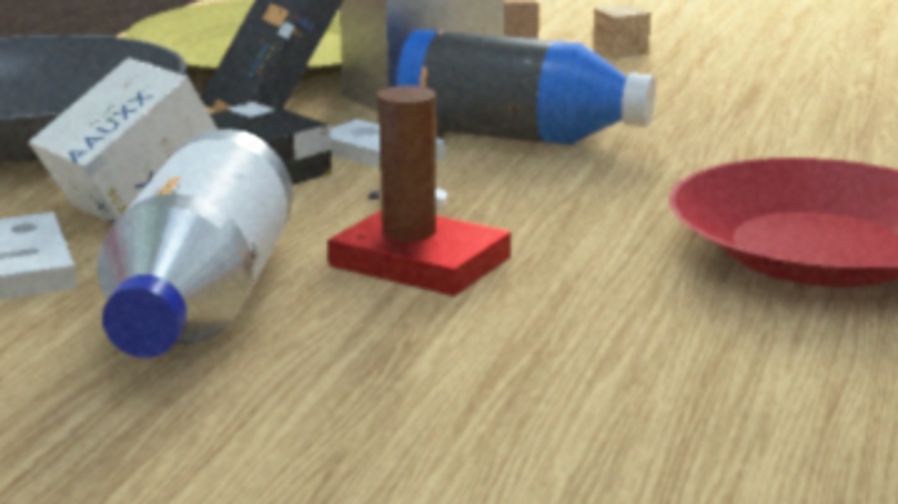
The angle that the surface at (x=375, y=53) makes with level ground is 90°.
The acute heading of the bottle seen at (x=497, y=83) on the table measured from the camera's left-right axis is 20°.
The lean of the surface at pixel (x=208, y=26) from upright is 71°.
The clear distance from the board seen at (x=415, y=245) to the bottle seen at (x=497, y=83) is 141 mm.
